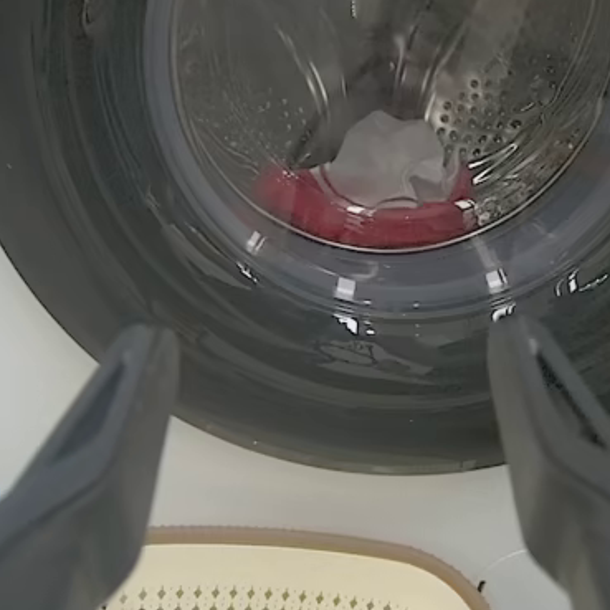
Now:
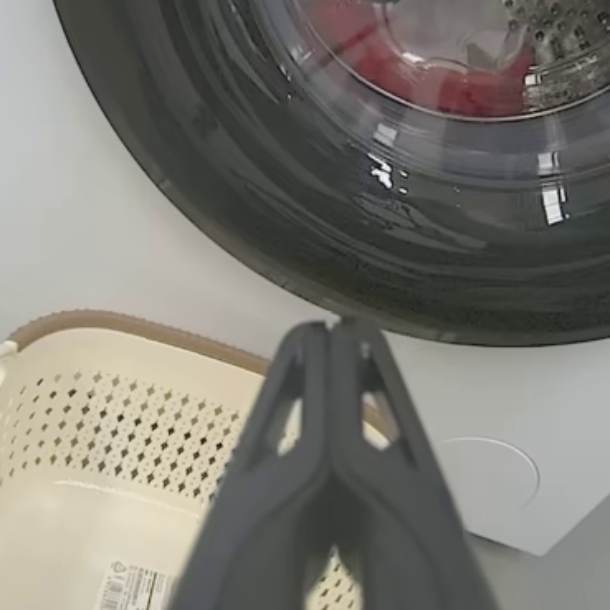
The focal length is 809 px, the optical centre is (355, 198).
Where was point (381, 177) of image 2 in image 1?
[352, 330]
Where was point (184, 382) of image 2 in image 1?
[229, 576]
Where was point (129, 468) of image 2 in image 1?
out of view
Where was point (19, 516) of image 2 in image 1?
out of view
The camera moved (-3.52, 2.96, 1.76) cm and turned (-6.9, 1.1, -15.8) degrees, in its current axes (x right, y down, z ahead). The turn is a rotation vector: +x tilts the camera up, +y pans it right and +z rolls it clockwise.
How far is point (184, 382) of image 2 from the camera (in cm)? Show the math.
In image 1: (229, 576)
Lens distortion: small
Corrected for the turn = (229, 576) rotated by (6.9, -1.1, 15.8) degrees = (138, 418)
Disparity in x = 138 - 184 = -46 px
Pixels from centre = 138 - 355 = -217 px
Depth = (focal length × move right - pixels from centre × move ahead) / disparity = (809 × (-3.52) - (-217) × 1.76) / (-46) = (-2847.68 - (-381.92)) / (-46) = -2465.76 / (-46) = 53.6 cm
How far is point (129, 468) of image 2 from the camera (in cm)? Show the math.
In image 1: out of view, so can't triangulate
Depth by eye ≈ 55.7 cm
